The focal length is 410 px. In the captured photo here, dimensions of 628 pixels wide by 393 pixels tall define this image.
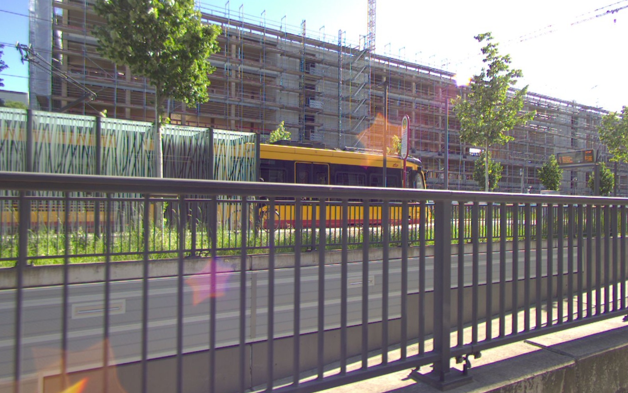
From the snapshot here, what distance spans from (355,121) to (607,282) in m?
52.6

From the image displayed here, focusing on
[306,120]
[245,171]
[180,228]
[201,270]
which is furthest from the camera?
[306,120]

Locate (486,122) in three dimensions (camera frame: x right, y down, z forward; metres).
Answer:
(5.25, -2.14, 12.55)

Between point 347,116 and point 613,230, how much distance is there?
5193 cm

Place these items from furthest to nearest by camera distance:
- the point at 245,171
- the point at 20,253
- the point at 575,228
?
1. the point at 245,171
2. the point at 20,253
3. the point at 575,228

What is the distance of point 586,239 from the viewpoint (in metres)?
3.04

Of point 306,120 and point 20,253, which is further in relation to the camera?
point 306,120

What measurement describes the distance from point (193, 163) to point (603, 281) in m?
8.47

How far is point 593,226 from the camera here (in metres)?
3.12

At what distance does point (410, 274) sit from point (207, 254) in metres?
4.79

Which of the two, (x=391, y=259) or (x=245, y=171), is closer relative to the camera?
(x=391, y=259)

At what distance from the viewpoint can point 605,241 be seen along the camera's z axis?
317 cm

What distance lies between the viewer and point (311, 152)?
1577 cm

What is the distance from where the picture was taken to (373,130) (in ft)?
208

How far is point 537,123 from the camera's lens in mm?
76838

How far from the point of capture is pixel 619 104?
18.2m

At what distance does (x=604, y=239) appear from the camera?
3189 mm

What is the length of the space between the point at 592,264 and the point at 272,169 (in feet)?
48.9

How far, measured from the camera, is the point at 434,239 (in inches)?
89.2

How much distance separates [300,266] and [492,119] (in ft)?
29.6

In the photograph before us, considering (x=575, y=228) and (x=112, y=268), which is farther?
(x=112, y=268)

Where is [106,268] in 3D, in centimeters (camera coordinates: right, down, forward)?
(-326, 108, 646)

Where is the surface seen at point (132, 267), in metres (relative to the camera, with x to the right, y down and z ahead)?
(-2.94, 1.11, 6.65)
